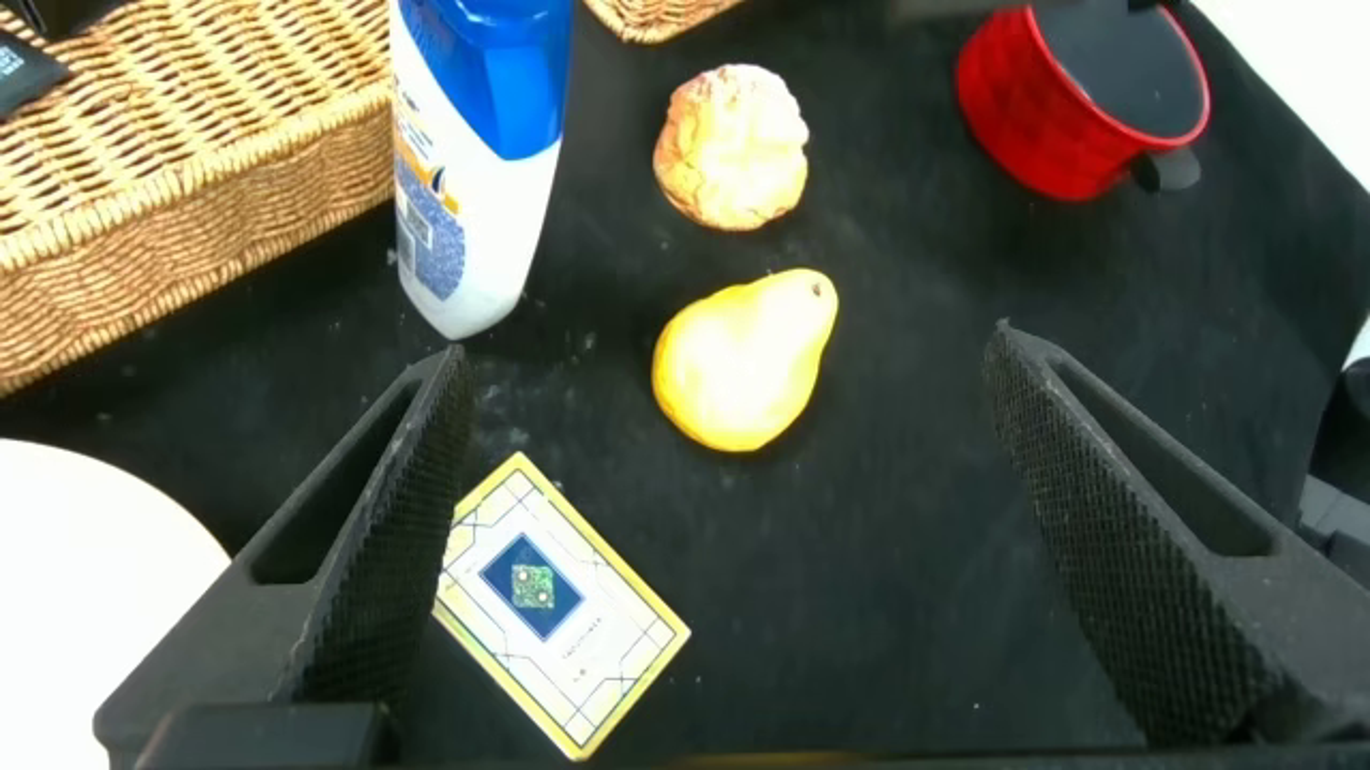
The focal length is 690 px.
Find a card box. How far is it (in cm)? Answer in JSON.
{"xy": [561, 602], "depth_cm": 25.4}
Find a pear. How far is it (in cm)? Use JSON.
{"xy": [739, 368], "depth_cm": 27.2}
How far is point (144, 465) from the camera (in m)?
0.238
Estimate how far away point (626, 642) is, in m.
0.256
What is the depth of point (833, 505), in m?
0.321
